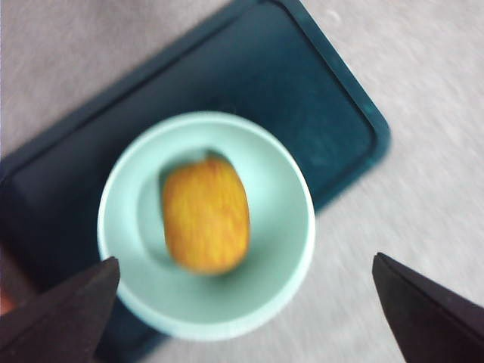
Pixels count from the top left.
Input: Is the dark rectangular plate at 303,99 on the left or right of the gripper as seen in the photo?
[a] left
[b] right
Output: b
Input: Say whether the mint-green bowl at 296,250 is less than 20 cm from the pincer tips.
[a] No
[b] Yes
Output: b
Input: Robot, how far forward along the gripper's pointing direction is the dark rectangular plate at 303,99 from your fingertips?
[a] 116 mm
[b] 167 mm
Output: b
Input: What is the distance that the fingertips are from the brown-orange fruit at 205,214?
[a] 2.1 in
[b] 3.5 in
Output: b
